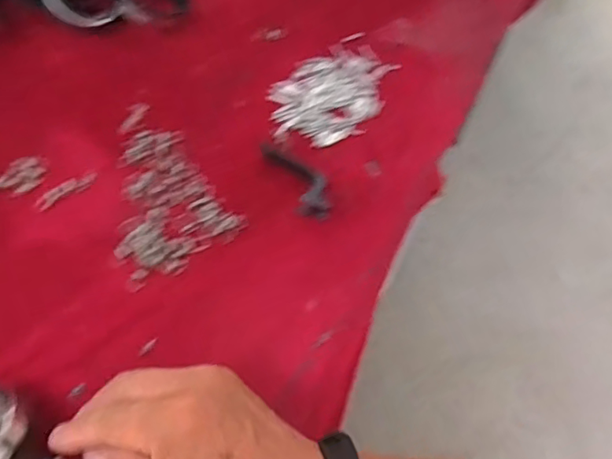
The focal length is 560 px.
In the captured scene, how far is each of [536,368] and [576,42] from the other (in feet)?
2.892

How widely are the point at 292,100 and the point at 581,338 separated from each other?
0.975m

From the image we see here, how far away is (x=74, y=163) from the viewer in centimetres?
47.3

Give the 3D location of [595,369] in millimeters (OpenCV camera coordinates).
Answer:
(606, 293, 1168)

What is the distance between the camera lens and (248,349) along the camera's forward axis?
403mm

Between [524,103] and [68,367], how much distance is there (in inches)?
51.78

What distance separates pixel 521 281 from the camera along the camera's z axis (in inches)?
49.42

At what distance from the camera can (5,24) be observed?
0.547 metres

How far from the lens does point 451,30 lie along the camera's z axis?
1.956 feet

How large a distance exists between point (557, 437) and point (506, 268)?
1.199 ft

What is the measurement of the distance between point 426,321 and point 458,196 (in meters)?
0.312

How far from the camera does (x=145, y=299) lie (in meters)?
0.420

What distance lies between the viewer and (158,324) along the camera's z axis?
16.20 inches

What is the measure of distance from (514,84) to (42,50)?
1192mm

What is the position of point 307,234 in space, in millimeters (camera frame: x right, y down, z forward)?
(1, 4, 447)

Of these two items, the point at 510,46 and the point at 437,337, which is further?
the point at 510,46

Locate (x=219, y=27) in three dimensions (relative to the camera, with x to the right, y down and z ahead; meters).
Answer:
(-0.087, -0.205, 0.564)

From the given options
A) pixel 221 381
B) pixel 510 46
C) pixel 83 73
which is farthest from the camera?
pixel 510 46

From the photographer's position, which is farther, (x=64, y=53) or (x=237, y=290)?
(x=64, y=53)

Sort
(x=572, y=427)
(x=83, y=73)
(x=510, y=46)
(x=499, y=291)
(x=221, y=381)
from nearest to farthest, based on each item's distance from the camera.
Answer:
1. (x=221, y=381)
2. (x=83, y=73)
3. (x=572, y=427)
4. (x=499, y=291)
5. (x=510, y=46)

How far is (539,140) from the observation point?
139.0 centimetres

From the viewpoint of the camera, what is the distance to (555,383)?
3.793ft

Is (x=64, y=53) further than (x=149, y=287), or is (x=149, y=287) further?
(x=64, y=53)
